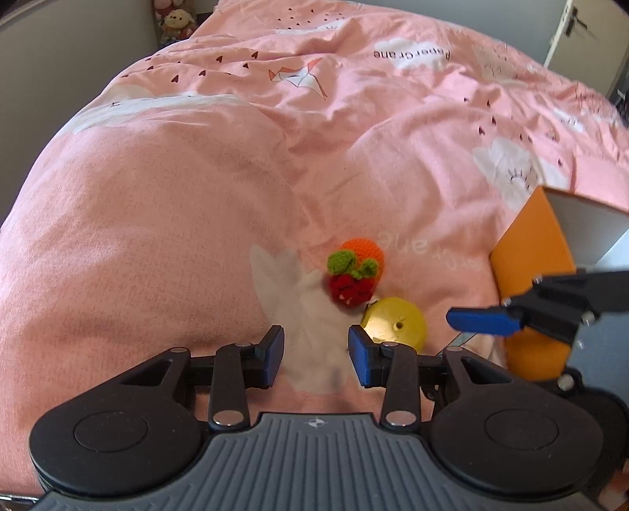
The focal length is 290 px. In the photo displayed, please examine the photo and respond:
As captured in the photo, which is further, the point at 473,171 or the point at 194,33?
the point at 194,33

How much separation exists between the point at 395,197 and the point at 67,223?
263 mm

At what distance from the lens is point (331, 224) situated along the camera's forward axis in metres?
0.26

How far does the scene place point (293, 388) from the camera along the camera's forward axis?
160 mm

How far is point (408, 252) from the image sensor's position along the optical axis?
0.25 meters

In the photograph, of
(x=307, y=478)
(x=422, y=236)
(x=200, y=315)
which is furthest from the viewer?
(x=422, y=236)

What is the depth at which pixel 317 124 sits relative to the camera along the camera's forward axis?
30.7cm

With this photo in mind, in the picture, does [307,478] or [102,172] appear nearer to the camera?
[307,478]

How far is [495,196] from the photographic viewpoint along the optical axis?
11.83 inches

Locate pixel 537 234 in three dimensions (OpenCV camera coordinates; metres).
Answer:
(0.191, -0.024, 0.199)

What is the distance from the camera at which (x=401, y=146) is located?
1.031 ft

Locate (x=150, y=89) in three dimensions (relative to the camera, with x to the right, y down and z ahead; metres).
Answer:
(-0.208, -0.218, 0.280)

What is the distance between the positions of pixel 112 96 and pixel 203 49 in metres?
0.19

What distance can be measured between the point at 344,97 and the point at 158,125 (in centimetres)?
27.1

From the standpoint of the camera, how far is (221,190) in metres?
0.18

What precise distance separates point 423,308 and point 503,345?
0.314 feet

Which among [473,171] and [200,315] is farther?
[473,171]

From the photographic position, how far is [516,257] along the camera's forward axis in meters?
0.23

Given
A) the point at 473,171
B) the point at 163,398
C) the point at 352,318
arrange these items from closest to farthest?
the point at 163,398, the point at 352,318, the point at 473,171

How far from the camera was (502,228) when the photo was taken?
0.934 ft

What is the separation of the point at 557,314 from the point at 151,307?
189 millimetres

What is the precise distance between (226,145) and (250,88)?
208 millimetres

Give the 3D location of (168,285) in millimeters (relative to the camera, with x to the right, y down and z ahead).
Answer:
(-64, 10, 116)
